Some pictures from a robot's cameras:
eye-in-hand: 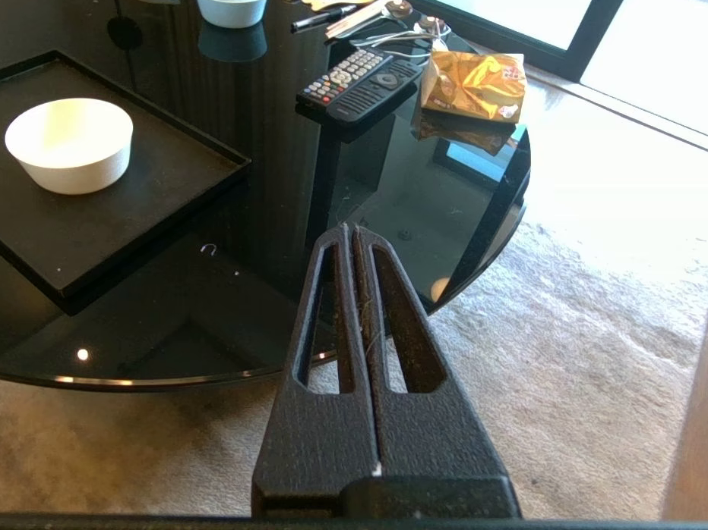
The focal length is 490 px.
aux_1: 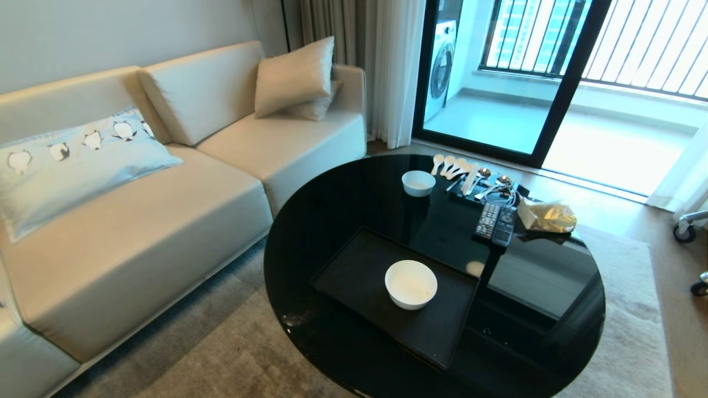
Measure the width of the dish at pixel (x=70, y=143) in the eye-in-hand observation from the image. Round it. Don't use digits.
Twelve centimetres.
